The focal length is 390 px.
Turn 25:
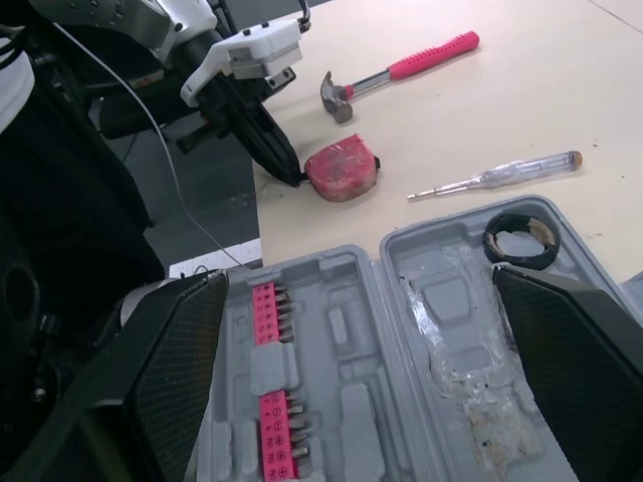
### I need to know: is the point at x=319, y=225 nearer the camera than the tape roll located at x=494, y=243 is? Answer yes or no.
No

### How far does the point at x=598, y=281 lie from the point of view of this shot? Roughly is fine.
23 cm

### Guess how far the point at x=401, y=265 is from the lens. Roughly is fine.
27 cm

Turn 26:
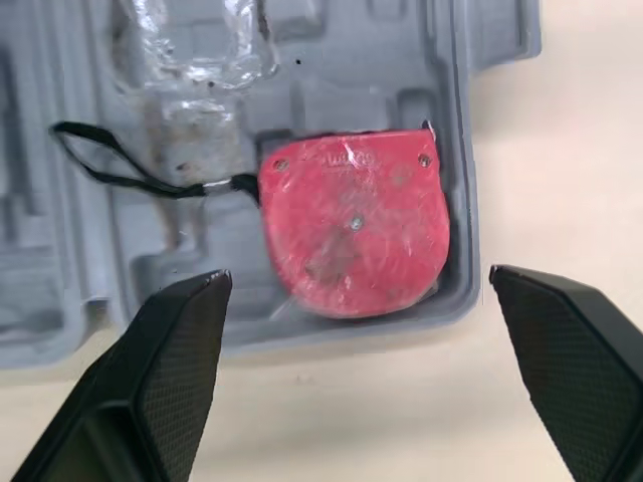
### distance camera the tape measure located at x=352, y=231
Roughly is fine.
12 cm

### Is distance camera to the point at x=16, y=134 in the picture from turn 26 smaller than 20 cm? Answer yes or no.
Yes

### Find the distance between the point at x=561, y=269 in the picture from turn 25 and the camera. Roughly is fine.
24 cm

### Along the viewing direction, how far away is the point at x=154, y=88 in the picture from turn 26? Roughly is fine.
13 cm

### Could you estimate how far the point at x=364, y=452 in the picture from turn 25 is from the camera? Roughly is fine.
20 cm

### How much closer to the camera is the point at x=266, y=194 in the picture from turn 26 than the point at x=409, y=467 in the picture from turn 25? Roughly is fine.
7 cm

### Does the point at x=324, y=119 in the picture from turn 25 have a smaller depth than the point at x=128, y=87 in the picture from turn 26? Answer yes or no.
No

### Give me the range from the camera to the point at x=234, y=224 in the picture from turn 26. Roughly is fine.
14 cm

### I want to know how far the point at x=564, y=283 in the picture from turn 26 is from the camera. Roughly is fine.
8 cm

